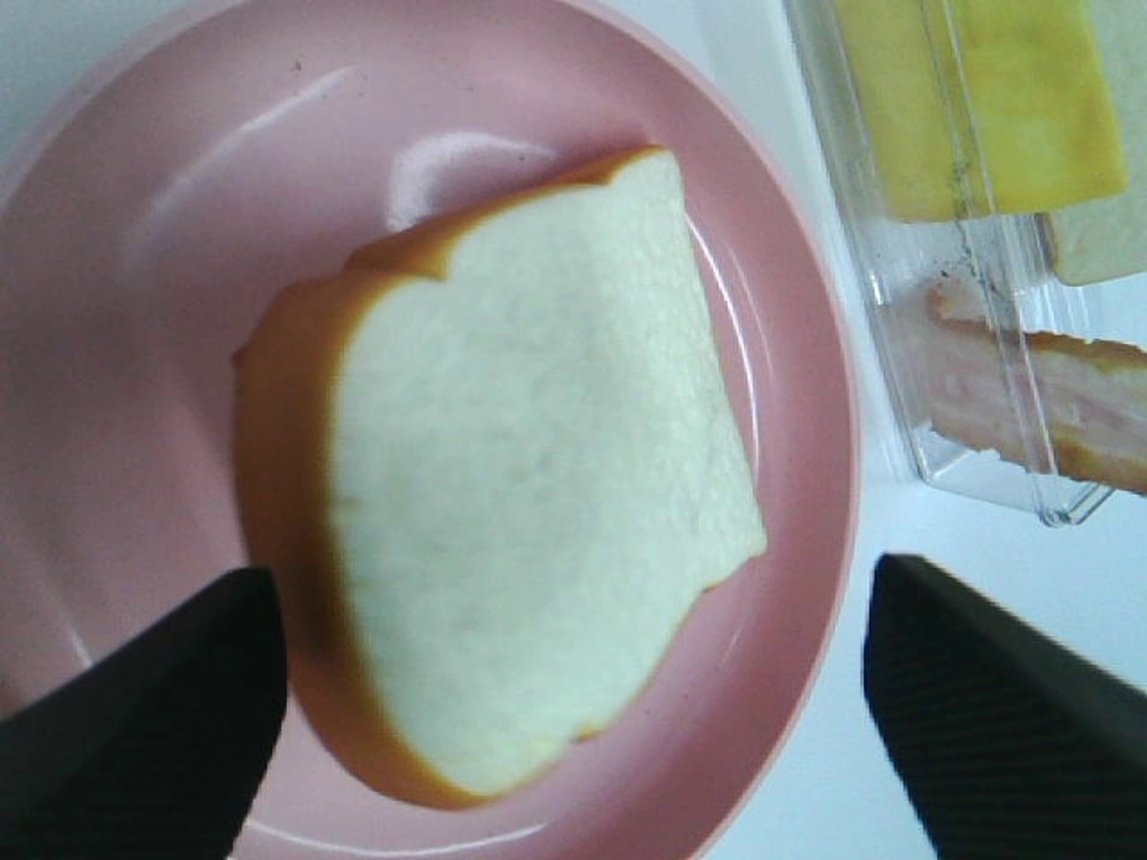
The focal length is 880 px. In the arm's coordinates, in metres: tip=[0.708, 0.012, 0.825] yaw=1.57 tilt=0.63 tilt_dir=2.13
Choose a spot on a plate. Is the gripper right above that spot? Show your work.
Plate: at (253, 138)
Going straight down, the gripper lands at: (354, 518)
Offset right in the picture ~ -0.021 m
Offset up in the picture ~ 0.078 m
Picture right, in the arm's axes = (cos(yaw), sin(yaw)) = (cos(1.57), sin(1.57)) = (0.001, 1.000)
Picture up, in the arm's axes = (-sin(yaw), cos(yaw)) = (-1.000, 0.001)
Move = offset right * picture right + offset up * picture up = -0.021 * (0.001, 1.000) + 0.078 * (-1.000, 0.001) = (-0.078, -0.021) m
New position = tip + move = (0.708, 0.012) + (-0.078, -0.021) = (0.630, -0.009) m
Distance to move = sqrt((-0.078)**2 + (-0.021)**2) = 0.081 m
Lined up (within 0.02 m)? 0.081 >= 0.02, so no
